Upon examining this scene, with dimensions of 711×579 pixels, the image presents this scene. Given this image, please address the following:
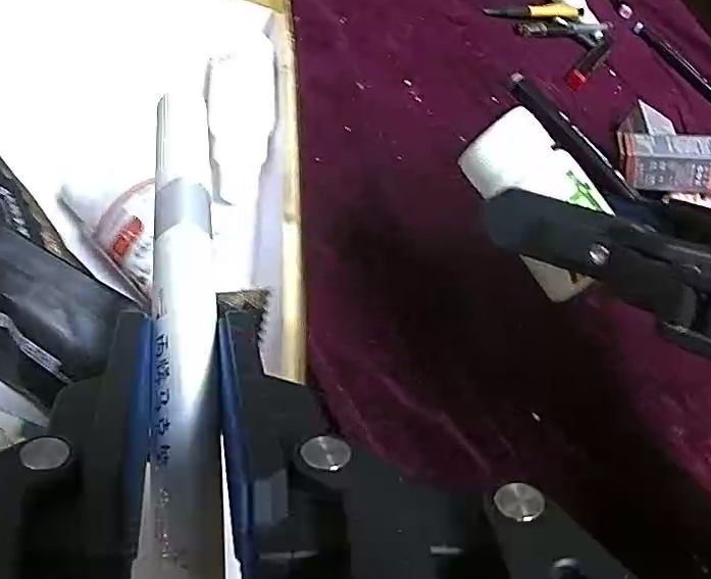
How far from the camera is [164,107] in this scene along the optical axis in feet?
0.478

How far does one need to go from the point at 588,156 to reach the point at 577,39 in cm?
20.8

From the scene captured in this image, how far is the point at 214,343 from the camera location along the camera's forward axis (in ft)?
0.376

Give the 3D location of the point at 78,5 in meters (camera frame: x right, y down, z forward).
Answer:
(-0.135, -0.140, 0.266)

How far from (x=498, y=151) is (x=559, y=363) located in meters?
0.141

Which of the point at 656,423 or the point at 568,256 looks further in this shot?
the point at 656,423

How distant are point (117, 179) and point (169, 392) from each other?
124 millimetres

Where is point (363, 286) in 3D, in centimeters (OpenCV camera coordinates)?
(0.4, -0.1, 27.1)

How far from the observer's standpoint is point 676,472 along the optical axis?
0.288 meters

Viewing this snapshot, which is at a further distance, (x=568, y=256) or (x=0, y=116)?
(x=0, y=116)

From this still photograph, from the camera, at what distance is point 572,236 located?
173 millimetres

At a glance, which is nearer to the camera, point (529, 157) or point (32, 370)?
point (32, 370)

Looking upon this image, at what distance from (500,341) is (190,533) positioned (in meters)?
0.210

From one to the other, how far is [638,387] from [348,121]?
0.702 feet

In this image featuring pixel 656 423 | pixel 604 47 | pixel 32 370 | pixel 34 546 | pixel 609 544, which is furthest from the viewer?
pixel 604 47

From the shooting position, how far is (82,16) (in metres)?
0.263

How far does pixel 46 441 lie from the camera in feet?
0.253

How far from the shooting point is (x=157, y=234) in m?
0.128

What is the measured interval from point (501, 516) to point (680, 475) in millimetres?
272

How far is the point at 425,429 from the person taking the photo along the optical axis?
243mm

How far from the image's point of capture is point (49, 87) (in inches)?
9.24

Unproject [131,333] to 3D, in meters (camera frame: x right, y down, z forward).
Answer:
(-0.040, 0.009, 0.107)

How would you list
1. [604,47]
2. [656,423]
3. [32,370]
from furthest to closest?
[604,47], [656,423], [32,370]
